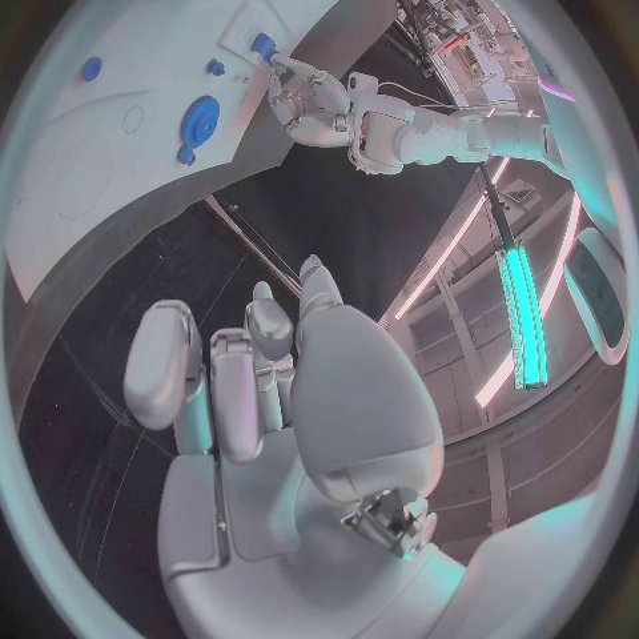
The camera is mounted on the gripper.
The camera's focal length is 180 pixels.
what depth is the spot at pixel x=417, y=314 at
Give it in millimeters.
2837

Is the spot at pixel x=358, y=234 further away from the camera than the spot at pixel x=445, y=366?
No

depth of the spot at pixel x=377, y=180
Give it in millimeters.
849

Find the depth of the spot at pixel x=293, y=285. Give it in millimeters.
1101

depth from camera for the spot at pixel x=470, y=248
Give it in millimeters.
2285

From the camera, how far is the spot at pixel x=232, y=284? Give it in millimeters.
826

